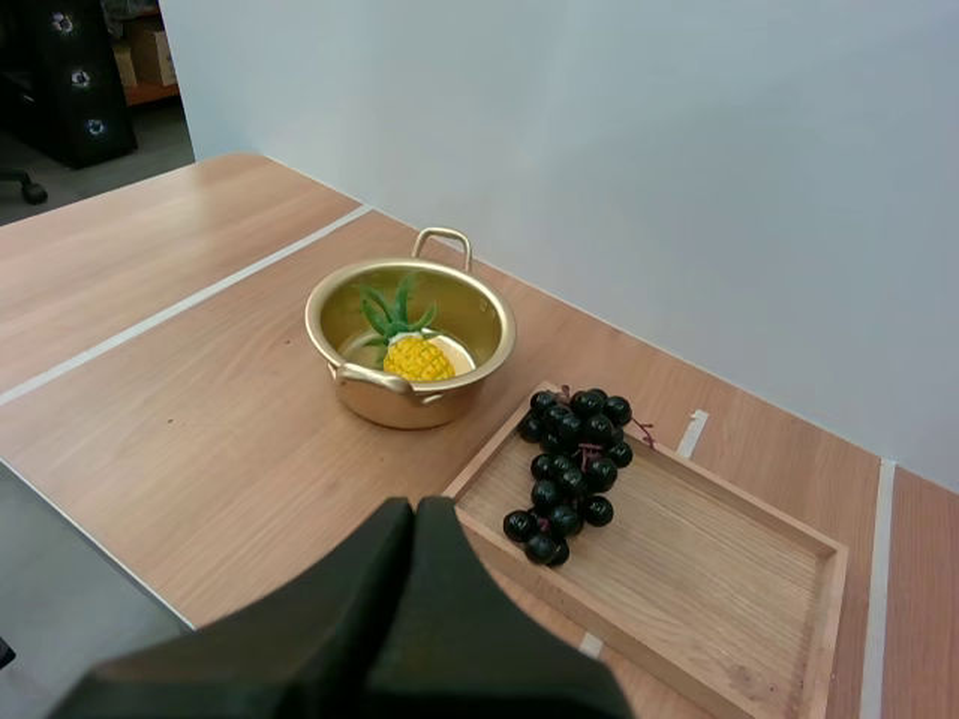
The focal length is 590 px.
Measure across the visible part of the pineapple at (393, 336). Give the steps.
Actual size ≈ 5.3 cm
Endpoints: (368, 344), (428, 326)
Apparent size = √((428 − 368)² + (344 − 326)²) = 63 px
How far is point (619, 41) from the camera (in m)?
0.463
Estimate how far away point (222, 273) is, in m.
0.582
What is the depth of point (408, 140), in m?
0.631
